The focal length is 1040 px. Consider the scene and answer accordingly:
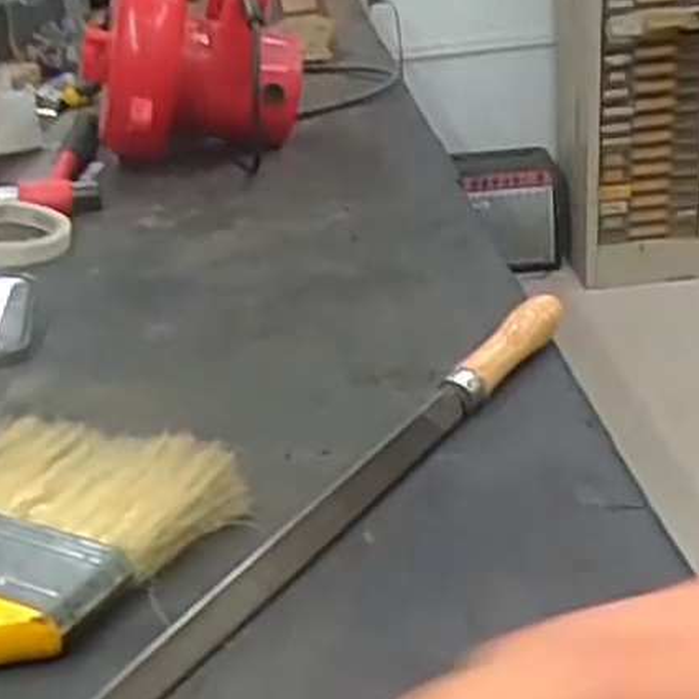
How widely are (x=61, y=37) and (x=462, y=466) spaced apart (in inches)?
45.22

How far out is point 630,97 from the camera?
240.7 cm

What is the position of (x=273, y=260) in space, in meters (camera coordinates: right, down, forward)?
(-0.046, -0.054, 0.635)

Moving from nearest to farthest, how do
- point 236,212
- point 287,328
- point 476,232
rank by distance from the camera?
point 287,328 → point 476,232 → point 236,212

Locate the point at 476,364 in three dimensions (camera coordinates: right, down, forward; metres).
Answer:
(0.053, 0.006, 0.435)

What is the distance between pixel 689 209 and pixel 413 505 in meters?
2.306

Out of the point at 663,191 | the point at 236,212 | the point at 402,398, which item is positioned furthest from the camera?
the point at 663,191

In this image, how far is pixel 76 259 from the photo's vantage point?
26.78 inches

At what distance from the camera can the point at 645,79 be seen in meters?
2.391

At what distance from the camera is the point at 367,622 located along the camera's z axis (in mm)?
328

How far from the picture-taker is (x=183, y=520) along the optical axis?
350 mm

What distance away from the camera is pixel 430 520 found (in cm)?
36.4

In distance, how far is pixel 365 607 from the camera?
33.2cm

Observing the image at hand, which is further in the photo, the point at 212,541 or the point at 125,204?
the point at 125,204

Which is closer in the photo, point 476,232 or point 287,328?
point 287,328

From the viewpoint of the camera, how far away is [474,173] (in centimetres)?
272.7

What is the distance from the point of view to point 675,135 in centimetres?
245.7

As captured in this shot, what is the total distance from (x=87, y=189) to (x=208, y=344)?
27.8 cm

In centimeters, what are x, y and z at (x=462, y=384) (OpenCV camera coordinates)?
(4.7, 1.4, 42.8)

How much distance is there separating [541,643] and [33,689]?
0.215 metres

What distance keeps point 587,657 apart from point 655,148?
2485mm

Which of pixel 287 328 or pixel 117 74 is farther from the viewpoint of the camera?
pixel 117 74
